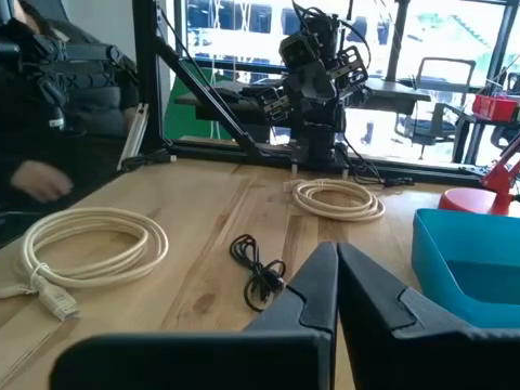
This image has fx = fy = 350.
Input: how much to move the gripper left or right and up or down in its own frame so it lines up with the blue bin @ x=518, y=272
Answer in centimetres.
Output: Right: 26.4 centimetres and down: 19.8 centimetres
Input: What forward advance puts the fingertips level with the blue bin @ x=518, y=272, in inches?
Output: 11.6 inches
